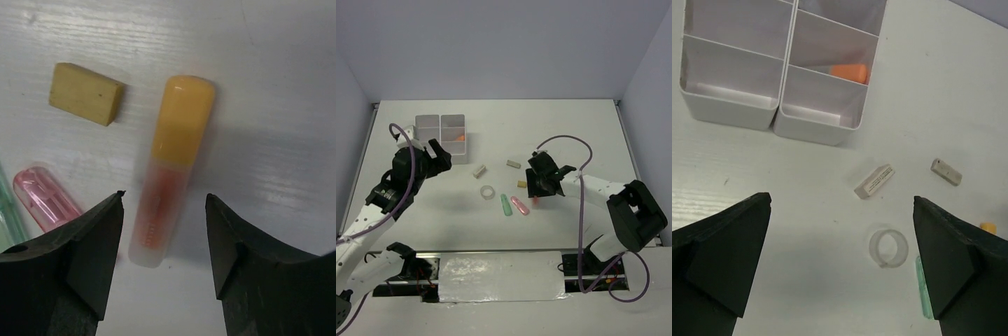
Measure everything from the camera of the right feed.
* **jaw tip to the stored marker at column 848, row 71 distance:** 0.211 meters
